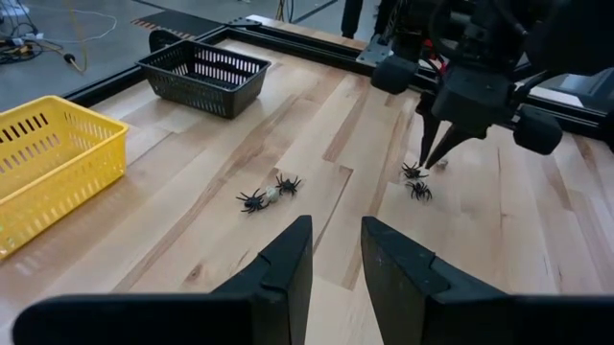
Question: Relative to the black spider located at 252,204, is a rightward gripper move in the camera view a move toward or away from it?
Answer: away from

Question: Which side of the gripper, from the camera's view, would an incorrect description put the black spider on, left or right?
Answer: right

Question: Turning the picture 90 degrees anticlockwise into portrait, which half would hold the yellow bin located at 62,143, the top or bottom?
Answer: bottom

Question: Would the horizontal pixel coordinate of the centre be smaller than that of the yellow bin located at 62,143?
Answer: no

